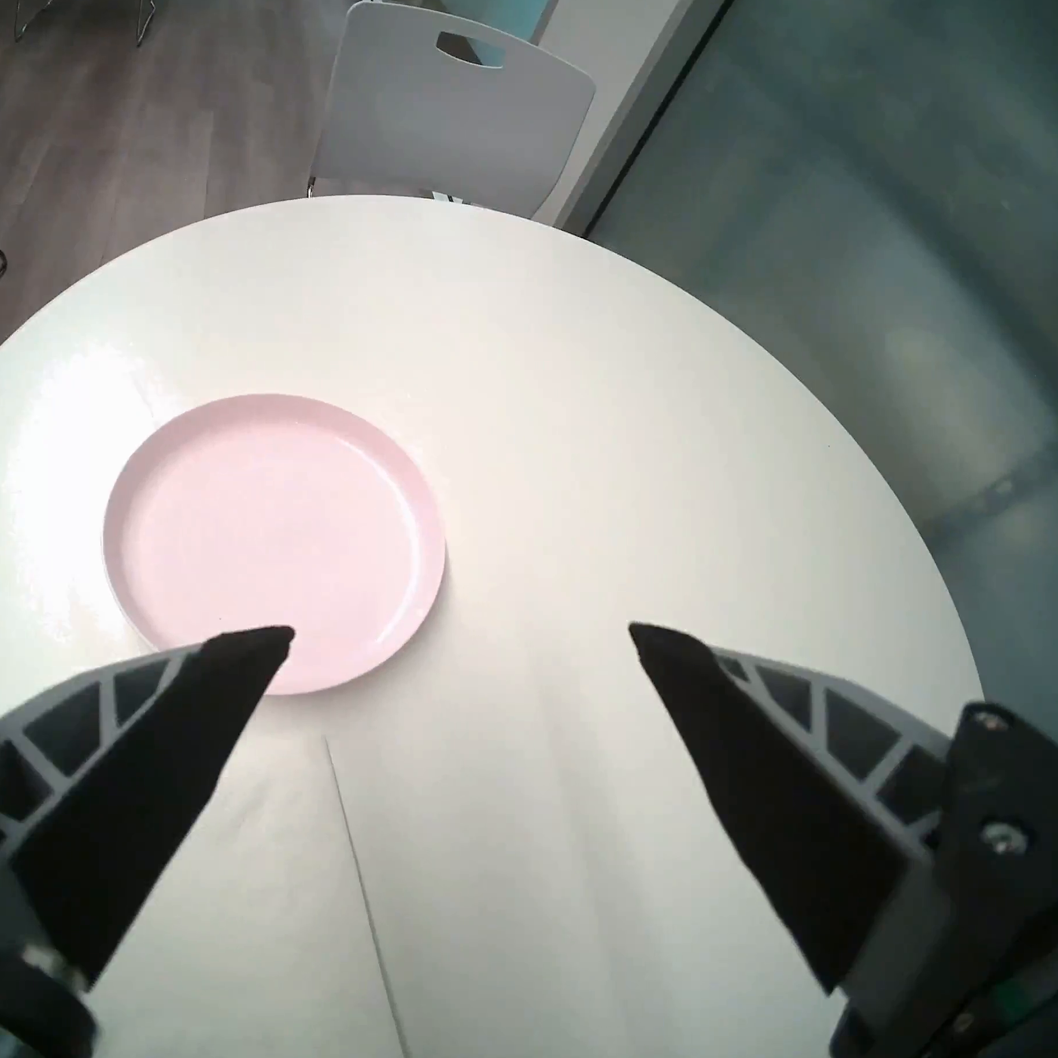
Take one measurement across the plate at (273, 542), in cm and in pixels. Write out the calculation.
Actual size ≈ 19.2 cm
Edges: (119, 474), (433, 603)
Size in the image = √((433 - 119)² + (603 - 474)²) = 339 px
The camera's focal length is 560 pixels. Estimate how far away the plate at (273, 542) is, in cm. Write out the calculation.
Depth = focal length · actual size / size in the image = 560 · 19.2 / 339 = 31.7 cm
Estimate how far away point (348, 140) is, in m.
0.94
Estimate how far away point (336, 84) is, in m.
0.84
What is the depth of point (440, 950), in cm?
23.9
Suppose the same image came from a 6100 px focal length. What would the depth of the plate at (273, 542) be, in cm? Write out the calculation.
Depth = focal length · actual size / size in the image = 6100 · 19.2 / 339 = 345.5 cm
